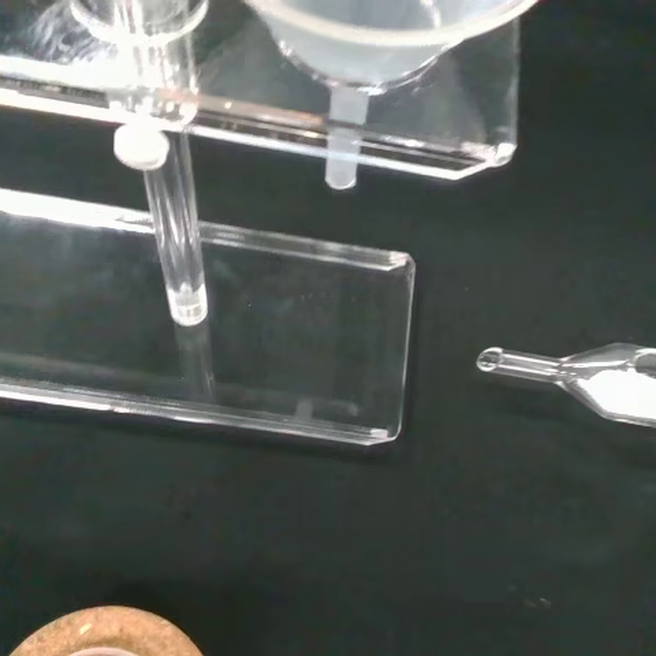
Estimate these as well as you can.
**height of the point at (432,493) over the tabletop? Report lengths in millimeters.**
0 millimeters

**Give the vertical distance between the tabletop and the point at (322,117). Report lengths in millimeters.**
178 millimeters

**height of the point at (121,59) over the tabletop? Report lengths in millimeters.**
179 millimeters

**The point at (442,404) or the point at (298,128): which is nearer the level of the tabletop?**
the point at (442,404)

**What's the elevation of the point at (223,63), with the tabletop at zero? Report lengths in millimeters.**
179 millimeters

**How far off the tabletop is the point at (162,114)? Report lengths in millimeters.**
175 millimeters

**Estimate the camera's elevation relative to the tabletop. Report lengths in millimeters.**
340 millimeters

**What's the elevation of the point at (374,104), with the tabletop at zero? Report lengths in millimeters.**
181 millimeters

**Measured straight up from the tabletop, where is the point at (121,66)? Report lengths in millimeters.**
178 millimeters

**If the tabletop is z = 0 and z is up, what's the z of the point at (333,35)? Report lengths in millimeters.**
214 millimeters

